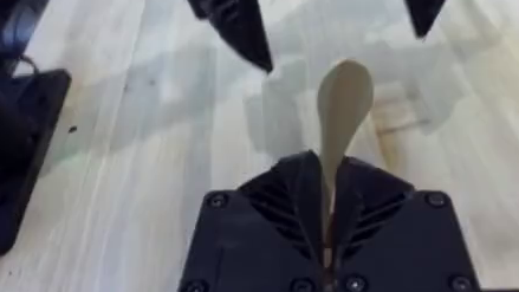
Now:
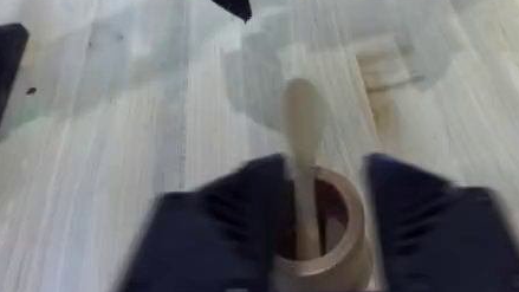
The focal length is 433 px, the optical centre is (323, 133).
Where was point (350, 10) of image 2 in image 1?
[362, 58]
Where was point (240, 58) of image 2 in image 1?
[261, 103]
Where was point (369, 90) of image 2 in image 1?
[379, 132]
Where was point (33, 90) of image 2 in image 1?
[74, 128]
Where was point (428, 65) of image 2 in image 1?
[434, 109]
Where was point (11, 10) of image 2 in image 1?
[56, 57]
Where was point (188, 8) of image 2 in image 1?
[214, 57]
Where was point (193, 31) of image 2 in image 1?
[219, 77]
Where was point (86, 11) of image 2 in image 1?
[123, 58]
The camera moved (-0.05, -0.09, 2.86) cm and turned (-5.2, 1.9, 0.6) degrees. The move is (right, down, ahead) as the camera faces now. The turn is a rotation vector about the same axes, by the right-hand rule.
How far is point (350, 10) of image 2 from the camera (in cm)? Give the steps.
In image 1: (362, 58)
Lens distortion: small
Corrected for the turn = (362, 58) rotated by (5.2, -1.9, -0.6) degrees = (347, 17)
Shift in y = 17 - 10 = 7 px, too small to triangulate
Estimated depth ≈ 37.8 cm
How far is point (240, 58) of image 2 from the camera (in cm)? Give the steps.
In image 1: (261, 103)
Lens distortion: small
Corrected for the turn = (261, 103) rotated by (5.2, -1.9, -0.6) degrees = (245, 64)
Shift in y = 64 - 58 = 6 px, too small to triangulate
Estimated depth ≈ 35.7 cm
